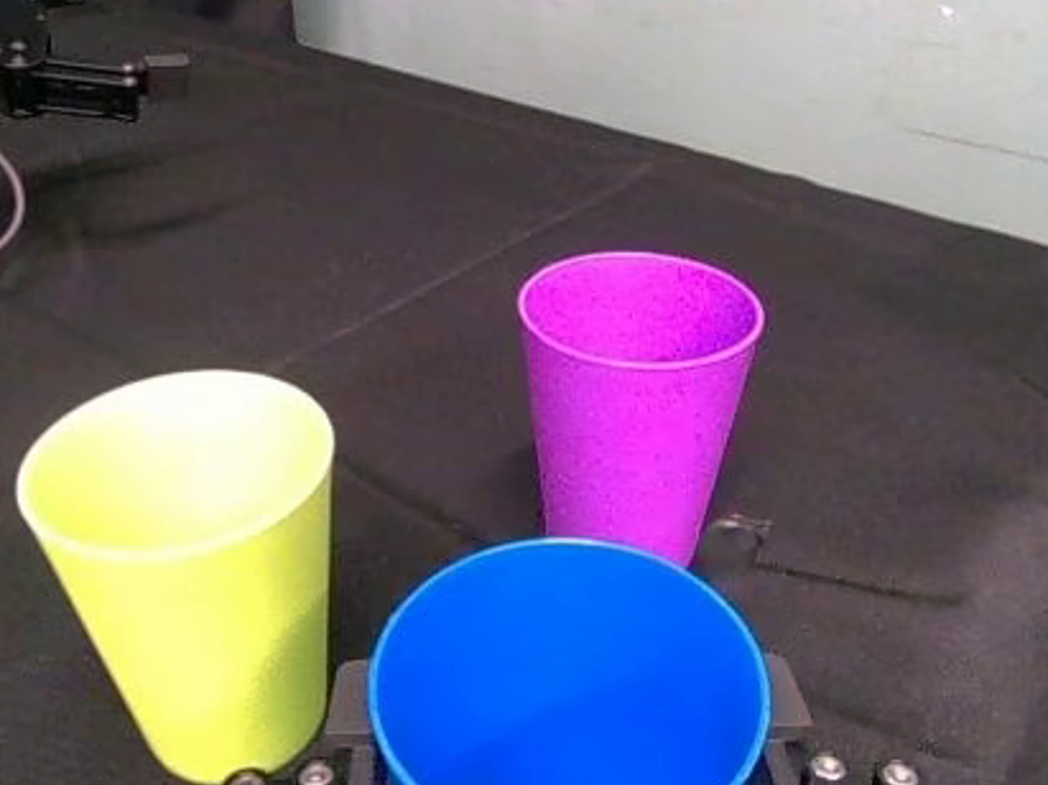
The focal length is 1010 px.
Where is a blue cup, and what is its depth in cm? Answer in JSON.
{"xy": [572, 702], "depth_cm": 19.0}
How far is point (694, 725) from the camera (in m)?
0.178
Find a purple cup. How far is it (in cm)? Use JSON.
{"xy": [638, 340], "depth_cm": 30.5}
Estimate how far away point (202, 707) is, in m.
0.215
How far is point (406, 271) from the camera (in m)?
0.461
